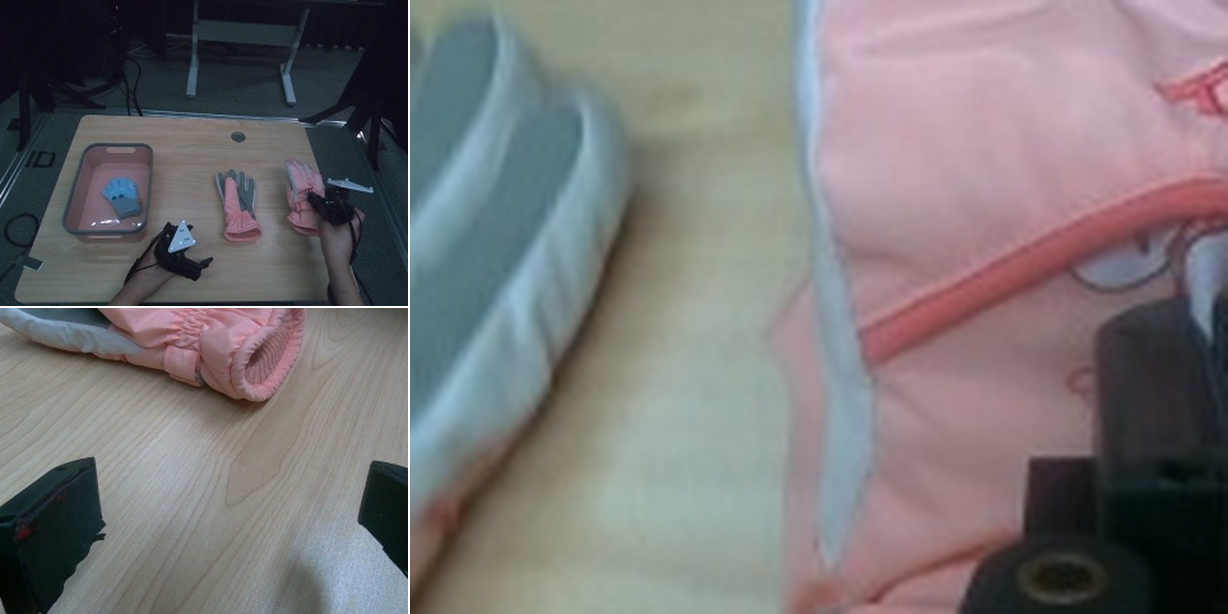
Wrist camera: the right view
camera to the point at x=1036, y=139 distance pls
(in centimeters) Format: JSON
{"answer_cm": 11.6}

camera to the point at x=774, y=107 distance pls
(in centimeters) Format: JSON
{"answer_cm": 26.3}

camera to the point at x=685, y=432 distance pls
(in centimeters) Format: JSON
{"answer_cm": 22.4}

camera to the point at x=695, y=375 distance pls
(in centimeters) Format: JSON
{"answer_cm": 23.0}

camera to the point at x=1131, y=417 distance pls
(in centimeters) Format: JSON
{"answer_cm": 8.5}

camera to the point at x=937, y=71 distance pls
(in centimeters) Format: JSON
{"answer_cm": 12.4}

